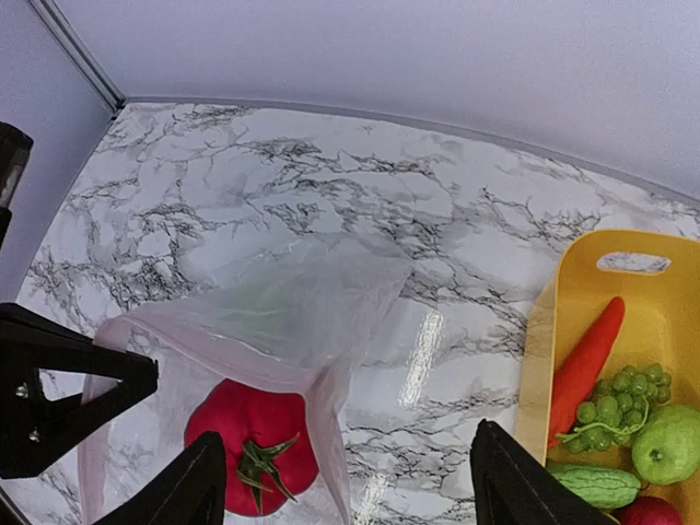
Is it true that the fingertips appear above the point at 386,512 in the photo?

Yes.

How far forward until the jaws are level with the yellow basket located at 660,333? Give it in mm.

Roughly 169 mm.

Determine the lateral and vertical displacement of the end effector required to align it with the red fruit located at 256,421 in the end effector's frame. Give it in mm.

It's 42 mm left and 58 mm down.

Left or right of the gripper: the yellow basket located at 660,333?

Pretty sure it's right.

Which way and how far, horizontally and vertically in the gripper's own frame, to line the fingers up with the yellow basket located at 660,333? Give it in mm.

Go 340 mm right and 112 mm down.

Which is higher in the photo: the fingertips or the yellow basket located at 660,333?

In the photo, the yellow basket located at 660,333 appears higher than the fingertips.

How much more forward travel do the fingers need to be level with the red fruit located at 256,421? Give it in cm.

Around 5.7 cm to go.

